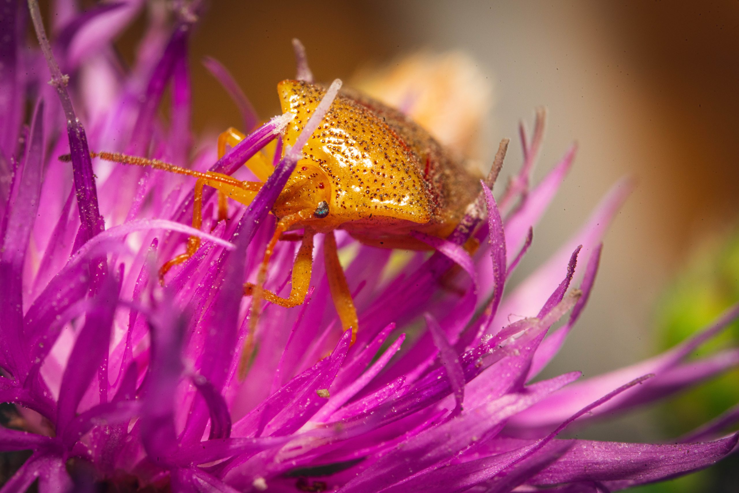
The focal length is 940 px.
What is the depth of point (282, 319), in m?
0.04
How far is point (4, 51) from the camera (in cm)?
3.8
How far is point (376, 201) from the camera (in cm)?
3.1
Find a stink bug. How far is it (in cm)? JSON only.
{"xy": [342, 186], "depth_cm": 3.1}
